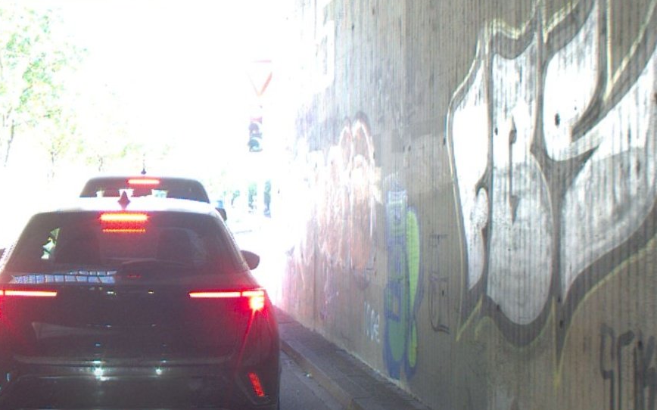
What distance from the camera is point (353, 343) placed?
12146 millimetres

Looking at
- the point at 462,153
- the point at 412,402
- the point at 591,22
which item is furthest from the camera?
the point at 412,402

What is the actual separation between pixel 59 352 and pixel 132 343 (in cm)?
39

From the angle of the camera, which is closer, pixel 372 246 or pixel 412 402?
pixel 412 402

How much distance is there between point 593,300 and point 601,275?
145mm

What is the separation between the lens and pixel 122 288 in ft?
20.5

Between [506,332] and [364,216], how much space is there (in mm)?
4259

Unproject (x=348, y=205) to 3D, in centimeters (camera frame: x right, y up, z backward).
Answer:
(20, 0, -1236)

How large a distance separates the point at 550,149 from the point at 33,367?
293cm

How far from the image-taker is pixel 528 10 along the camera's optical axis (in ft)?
22.9

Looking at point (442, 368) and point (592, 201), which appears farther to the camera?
point (442, 368)

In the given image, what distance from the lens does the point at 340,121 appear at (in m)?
12.9

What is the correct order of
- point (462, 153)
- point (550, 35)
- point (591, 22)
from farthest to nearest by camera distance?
point (462, 153) → point (550, 35) → point (591, 22)

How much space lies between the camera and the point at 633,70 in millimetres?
5634

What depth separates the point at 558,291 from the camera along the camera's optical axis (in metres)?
6.50

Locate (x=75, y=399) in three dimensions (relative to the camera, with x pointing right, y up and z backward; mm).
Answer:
(-1246, -916, -5945)

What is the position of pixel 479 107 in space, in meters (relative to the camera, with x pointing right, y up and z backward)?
(0.95, 0.59, -7.91)

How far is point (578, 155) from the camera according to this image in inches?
246

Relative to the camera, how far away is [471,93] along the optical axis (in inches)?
317

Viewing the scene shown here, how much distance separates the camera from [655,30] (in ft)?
17.5

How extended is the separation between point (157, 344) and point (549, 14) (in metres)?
2.64

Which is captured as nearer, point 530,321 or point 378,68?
point 530,321

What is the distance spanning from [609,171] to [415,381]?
13.2 feet
